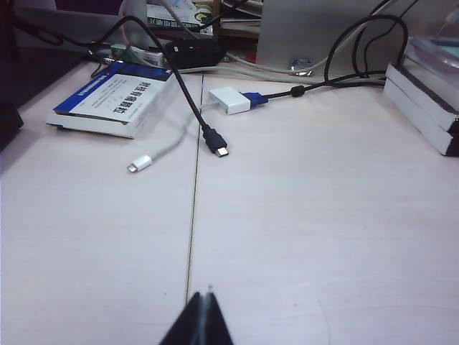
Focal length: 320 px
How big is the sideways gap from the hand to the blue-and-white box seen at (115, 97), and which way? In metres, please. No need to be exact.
Left: 0.15 metres
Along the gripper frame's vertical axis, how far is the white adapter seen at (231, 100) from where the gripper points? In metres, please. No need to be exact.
Down: 0.06 metres
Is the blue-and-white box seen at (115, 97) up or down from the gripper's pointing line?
Down
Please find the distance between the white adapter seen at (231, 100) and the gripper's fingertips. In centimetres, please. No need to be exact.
41 centimetres
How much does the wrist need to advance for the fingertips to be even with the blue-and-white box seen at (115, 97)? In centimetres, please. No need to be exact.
36 centimetres
